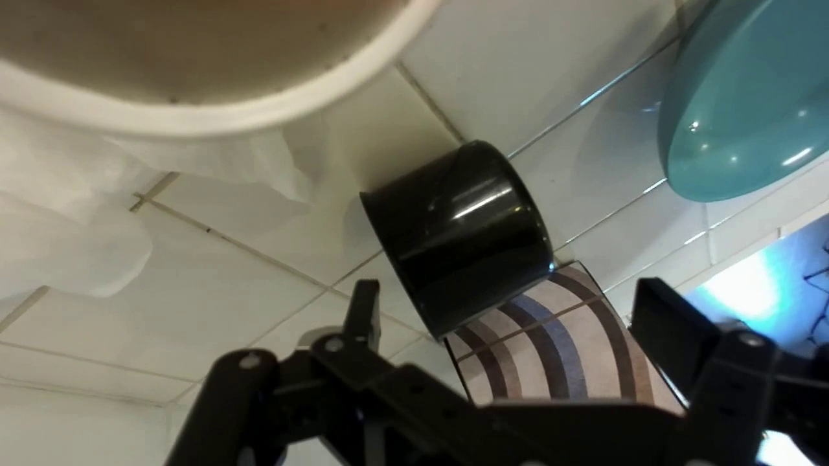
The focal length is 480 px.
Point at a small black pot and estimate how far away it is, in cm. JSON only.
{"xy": [460, 239], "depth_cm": 18.1}
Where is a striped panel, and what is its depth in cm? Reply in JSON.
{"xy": [563, 353], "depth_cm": 31.2}
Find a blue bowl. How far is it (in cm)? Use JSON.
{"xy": [745, 117], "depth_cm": 24.9}
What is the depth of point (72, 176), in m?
0.154
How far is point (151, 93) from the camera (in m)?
0.070
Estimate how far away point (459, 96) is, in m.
0.205
